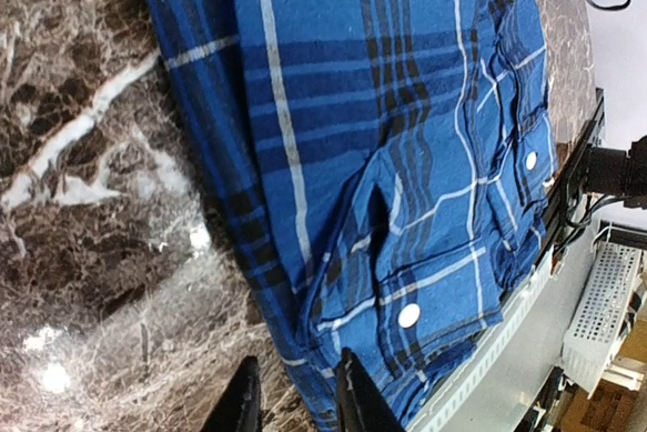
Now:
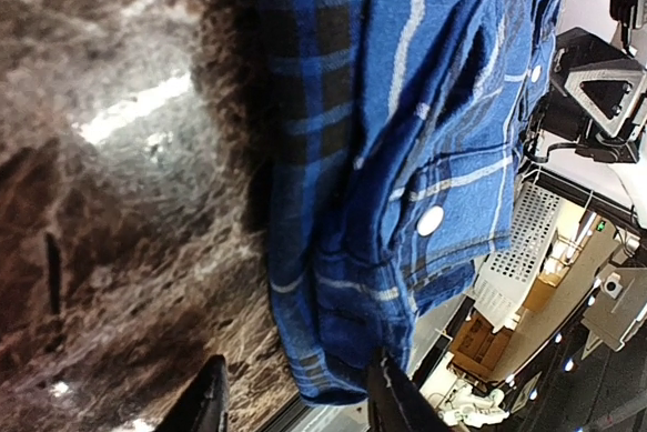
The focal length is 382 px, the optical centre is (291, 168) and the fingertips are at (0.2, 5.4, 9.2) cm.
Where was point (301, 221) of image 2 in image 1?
[277, 320]
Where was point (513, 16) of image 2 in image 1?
[415, 164]
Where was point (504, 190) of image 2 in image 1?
[481, 277]
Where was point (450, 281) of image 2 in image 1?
[450, 356]
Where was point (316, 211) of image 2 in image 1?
[286, 315]
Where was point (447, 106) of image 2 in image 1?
[376, 238]
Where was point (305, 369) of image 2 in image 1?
[324, 421]
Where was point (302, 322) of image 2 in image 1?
[312, 389]
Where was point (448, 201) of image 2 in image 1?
[421, 298]
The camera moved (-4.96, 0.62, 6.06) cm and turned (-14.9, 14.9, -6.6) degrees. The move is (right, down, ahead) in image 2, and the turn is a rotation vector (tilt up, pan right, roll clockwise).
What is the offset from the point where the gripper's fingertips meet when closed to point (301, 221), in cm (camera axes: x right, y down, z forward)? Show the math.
Match in image 1: (277, 320)
Lens distortion: small
With the camera's turn undone = (277, 320) rotated by (14.9, -14.9, 6.6) degrees = (166, 210)
Shift in x = 166 - 301 = -135 px
Pixels from centre = 166 - 291 = -125 px
Depth = (focal length * move right - pixels from centre * move ahead) / shift = (382 * (-4.96) - (-125) * 6.06) / (-135) = (-1894.72 - (-757.5)) / (-135) = -1137.22 / (-135) = 8.4 cm
Right of the camera = (x - centre x) * depth / focal length = (301 - 291) * 8.4 / 382 = 0.2 cm
Down from the camera = (y - centre y) * depth / focal length = (221 - 168) * 8.4 / 382 = 1.2 cm
Offset = (right, down, depth) - fingertips = (0.2, 1.2, 8.4) - (0.2, 5.4, 9.2) = (0.0, -4.2, -0.8) cm
Is that point where the fingertips would close? no
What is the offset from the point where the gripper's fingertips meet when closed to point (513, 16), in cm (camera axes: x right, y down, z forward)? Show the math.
Match in image 1: (415, 164)
Lens distortion: too large to triangulate
Depth ~ 8.9 cm
Right of the camera ~ 6.3 cm
Down from the camera ~ -4.3 cm
Offset = (right, down, depth) - fingertips = (6.3, -4.3, 8.9) - (0.2, 5.4, 9.2) = (6.1, -9.7, -0.3) cm
Is that point where the fingertips would close? no
